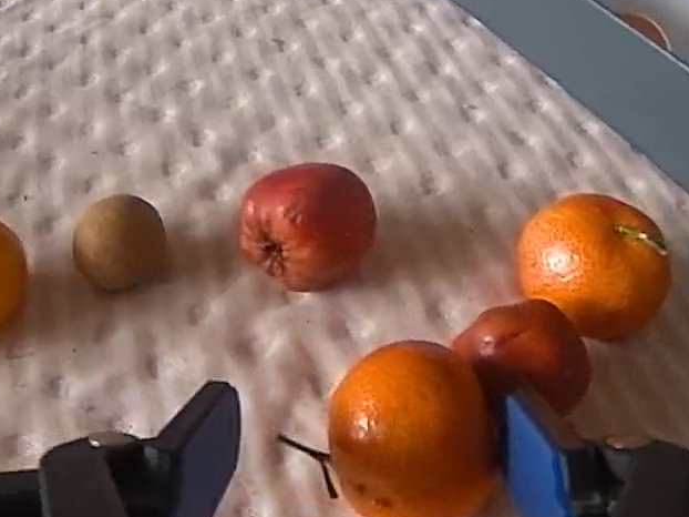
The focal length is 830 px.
the small orange fruit near [596, 256] depth estimate: 19.5 cm
the red apple near [307, 226] measured width: 3.5 cm
the red apple near [307, 226] camera range: 20.4 cm
